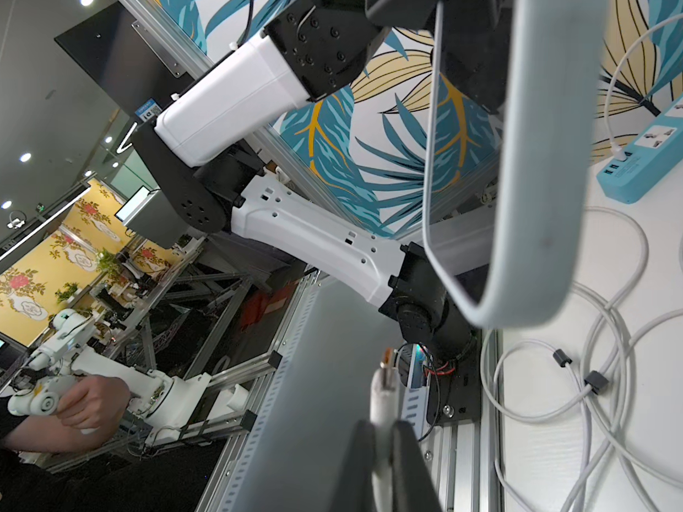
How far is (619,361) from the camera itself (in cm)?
33.6

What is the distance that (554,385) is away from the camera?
373 mm

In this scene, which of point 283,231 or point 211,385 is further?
point 211,385

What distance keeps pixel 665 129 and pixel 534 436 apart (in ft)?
1.24

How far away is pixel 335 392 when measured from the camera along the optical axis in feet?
2.11

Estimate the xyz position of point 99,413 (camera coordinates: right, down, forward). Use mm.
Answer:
(-496, 301, 859)

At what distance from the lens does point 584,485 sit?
308mm

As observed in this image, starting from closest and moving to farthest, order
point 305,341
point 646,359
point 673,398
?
point 673,398, point 646,359, point 305,341

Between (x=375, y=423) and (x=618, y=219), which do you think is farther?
(x=618, y=219)

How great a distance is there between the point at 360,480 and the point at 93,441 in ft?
3.33

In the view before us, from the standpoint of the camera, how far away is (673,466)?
0.885ft

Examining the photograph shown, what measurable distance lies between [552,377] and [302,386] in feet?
1.55

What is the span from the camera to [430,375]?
498mm

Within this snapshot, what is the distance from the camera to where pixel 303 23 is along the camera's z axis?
0.27m

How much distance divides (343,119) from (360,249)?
341mm

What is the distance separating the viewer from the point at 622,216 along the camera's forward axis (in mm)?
421

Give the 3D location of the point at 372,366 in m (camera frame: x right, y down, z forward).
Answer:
(0.054, 0.164, 0.614)

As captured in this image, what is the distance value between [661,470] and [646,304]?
0.14 meters

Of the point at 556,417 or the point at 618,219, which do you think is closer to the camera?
the point at 556,417

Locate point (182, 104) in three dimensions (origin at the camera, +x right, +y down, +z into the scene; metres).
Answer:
(-0.145, -0.131, 0.351)

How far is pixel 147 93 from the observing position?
77.2cm

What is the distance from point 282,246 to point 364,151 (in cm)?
34.6

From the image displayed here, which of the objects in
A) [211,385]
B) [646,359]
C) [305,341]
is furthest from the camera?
[211,385]
